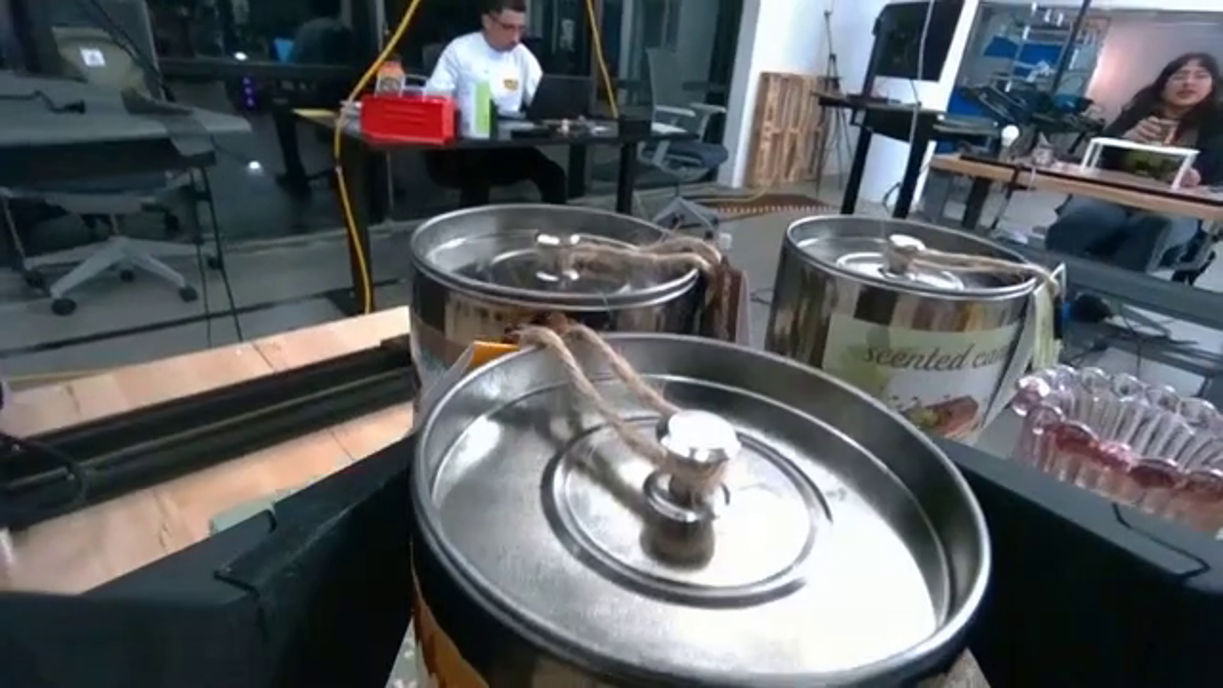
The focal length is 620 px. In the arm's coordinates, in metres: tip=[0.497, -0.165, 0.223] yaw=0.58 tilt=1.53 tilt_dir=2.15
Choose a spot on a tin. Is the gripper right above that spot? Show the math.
Tin: pixel (604, 580)
Where the gripper would land: (684, 451)
Gap right in the image: about -0.013 m
Gap up in the image: about -0.038 m
Image right, in the arm's axes = (cos(yaw), sin(yaw)) = (cos(0.58), sin(0.58)) = (0.836, 0.548)
Image up, in the arm's axes = (-sin(yaw), cos(yaw)) = (-0.548, 0.836)
Move = gap right * image right + gap up * image up = -0.013 * (0.836, 0.548) + (-0.038) * (-0.548, 0.836) = (0.010, -0.039) m
Goal = tip + move = (0.497, -0.165) + (0.010, -0.039) = (0.507, -0.204) m
Length of the move = sqrt(0.010^2 + (-0.039)^2) = 0.040 m
Lined up (within 0.02 m)? 0.040 >= 0.02, so no
